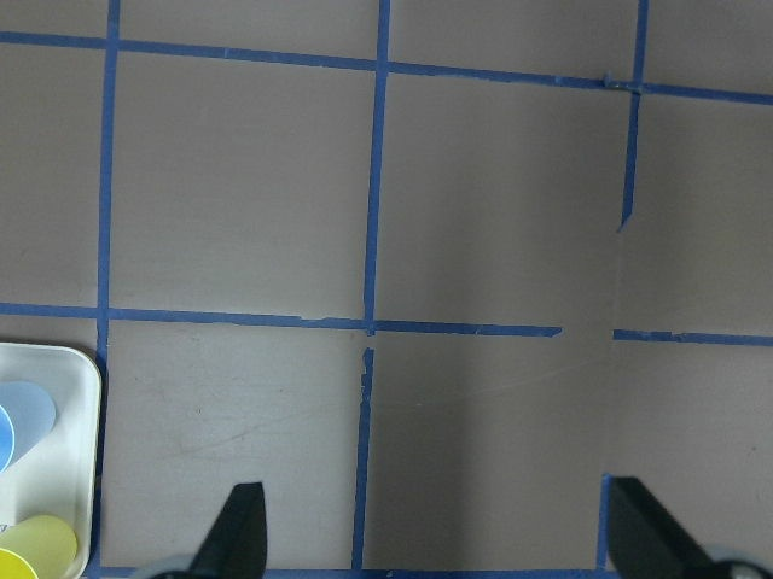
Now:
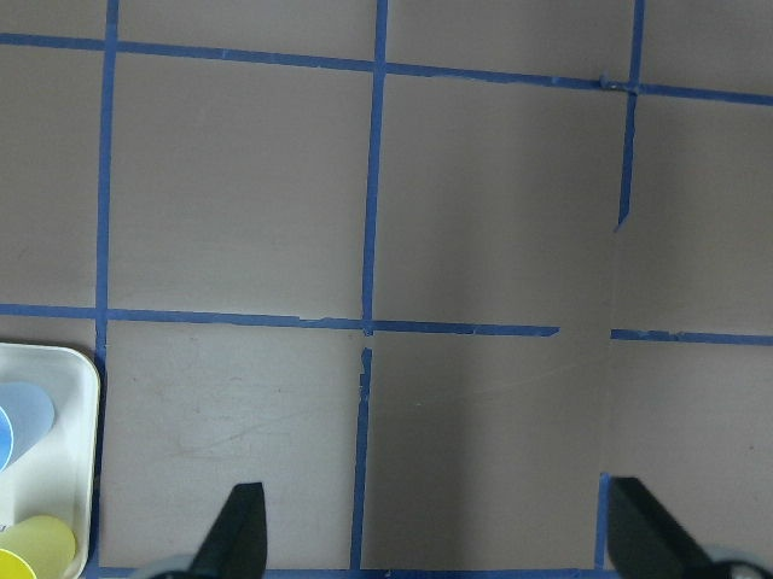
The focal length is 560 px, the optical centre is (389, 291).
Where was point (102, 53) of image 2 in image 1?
[103, 52]
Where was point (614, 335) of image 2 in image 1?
[616, 336]
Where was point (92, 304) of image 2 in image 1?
[93, 304]
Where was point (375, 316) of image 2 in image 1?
[376, 316]
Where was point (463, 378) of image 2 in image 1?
[465, 378]
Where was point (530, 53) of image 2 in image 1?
[533, 53]
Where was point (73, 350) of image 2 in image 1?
[74, 350]
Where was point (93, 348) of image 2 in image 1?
[95, 347]
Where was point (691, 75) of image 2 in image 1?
[695, 75]
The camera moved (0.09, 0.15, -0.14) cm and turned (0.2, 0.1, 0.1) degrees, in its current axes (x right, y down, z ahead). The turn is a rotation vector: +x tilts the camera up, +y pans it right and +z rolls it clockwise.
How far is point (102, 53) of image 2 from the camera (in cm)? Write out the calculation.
Match in image 1: (103, 52)
Lens distortion: small
With the camera's turn undone = (103, 52) rotated by (-0.2, -0.1, -0.1) degrees = (102, 55)
Parallax in y = 55 − 53 = 2 px, too small to triangulate
Estimated depth ≈ 49.8 cm
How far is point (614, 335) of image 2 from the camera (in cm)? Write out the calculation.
Match in image 1: (616, 336)
Lens distortion: small
With the camera's turn undone = (616, 336) rotated by (-0.2, -0.1, -0.1) degrees = (615, 338)
Parallax in y = 338 − 335 = 3 px, too small to triangulate
Estimated depth ≈ 54.7 cm
